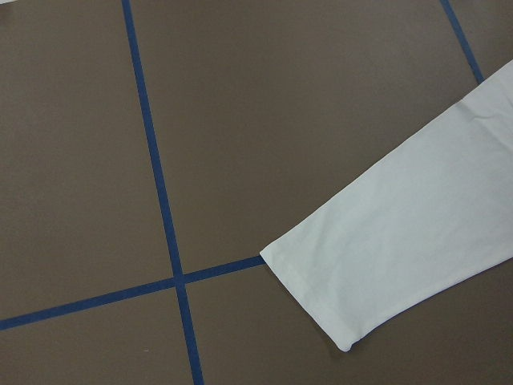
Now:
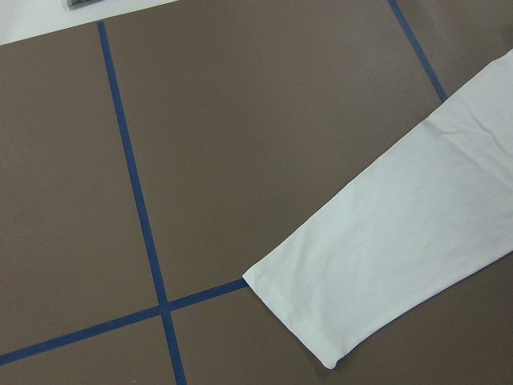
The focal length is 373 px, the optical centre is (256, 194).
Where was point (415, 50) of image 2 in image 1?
[453, 26]
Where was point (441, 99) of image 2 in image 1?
[477, 81]
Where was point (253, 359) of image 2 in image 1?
[267, 337]
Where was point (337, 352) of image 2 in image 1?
[352, 335]
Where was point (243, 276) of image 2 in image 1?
[260, 253]
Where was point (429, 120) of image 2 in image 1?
[463, 103]
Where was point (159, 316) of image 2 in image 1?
[174, 288]
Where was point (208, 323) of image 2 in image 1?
[222, 298]
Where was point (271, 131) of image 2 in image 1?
[296, 105]
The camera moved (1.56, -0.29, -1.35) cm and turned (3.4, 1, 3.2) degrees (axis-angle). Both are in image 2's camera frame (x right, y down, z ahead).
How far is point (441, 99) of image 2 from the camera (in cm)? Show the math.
In image 1: (477, 81)
Lens distortion: small
With the camera's turn undone = (477, 81) rotated by (-3.4, -1, -3.2) degrees = (459, 94)
Disparity in x = 459 - 441 = 18 px
Pixels from centre = 459 - 256 = 203 px
Depth = (focal length * move right - pixels from centre * move ahead) / disparity = (373 * 1.56 - 203 * (-1.35)) / 18 = (581.88 - (-274.05)) / 18 = 855.93 / 18 = 47.6 cm
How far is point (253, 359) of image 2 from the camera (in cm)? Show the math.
In image 1: (267, 337)
Lens distortion: small
With the camera's turn undone = (267, 337) rotated by (-3.4, -1, -3.2) degrees = (269, 362)
Disparity in x = 269 - 253 = 16 px
Pixels from centre = 269 - 256 = 13 px
Depth = (focal length * move right - pixels from centre * move ahead) / disparity = (373 * 1.56 - 13 * (-1.35)) / 16 = (581.88 - (-17.55)) / 16 = 599.43 / 16 = 37.5 cm
